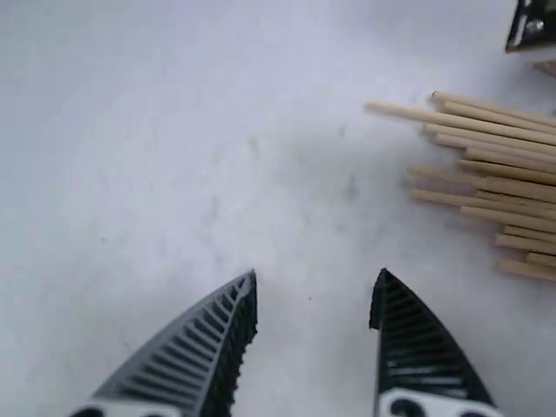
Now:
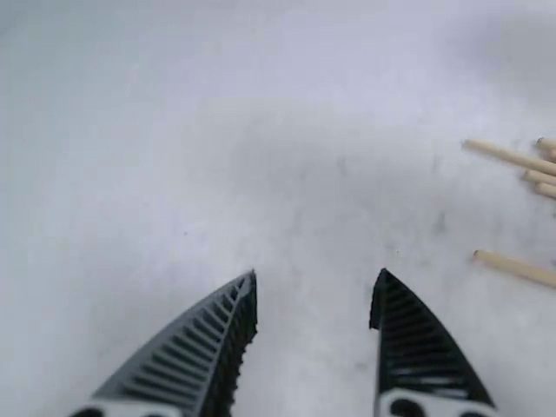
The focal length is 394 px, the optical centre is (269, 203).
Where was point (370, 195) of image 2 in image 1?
[285, 170]
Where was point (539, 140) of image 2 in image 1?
[433, 94]
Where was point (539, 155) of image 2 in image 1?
[434, 108]
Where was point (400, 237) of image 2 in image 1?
[316, 206]
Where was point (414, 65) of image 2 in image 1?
[314, 37]
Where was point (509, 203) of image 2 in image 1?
[411, 158]
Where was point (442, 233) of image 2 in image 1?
[353, 195]
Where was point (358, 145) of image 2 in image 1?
[269, 123]
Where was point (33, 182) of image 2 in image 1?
out of view
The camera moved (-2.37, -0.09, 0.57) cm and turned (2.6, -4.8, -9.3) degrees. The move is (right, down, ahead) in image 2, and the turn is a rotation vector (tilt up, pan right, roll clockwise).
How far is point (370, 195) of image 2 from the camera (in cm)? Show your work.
Same point in image 1: (285, 170)
Lens distortion: small
Without the rotation = (285, 170) rotated by (-2.6, 4.8, 9.3) degrees = (322, 193)
Disparity in x = 322 - 370 = -48 px
Pixels from centre = 322 - 269 = 53 px
Depth = (focal length * move right - pixels from centre * move ahead) / disparity = (394 * (-2.37) - 53 * 0.57) / (-48) = (-933.78 - 30.21) / (-48) = -963.99 / (-48) = 20.1 cm
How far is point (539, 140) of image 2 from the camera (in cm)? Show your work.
Same point in image 1: (433, 94)
Lens distortion: small
Without the rotation = (433, 94) rotated by (-2.6, 4.8, 9.3) degrees = (486, 140)
Disparity in x = 486 - 539 = -53 px
Pixels from centre = 486 - 269 = 217 px
Depth = (focal length * move right - pixels from centre * move ahead) / disparity = (394 * (-2.37) - 217 * 0.57) / (-53) = (-933.78 - 123.69) / (-53) = -1057.47 / (-53) = 20.0 cm
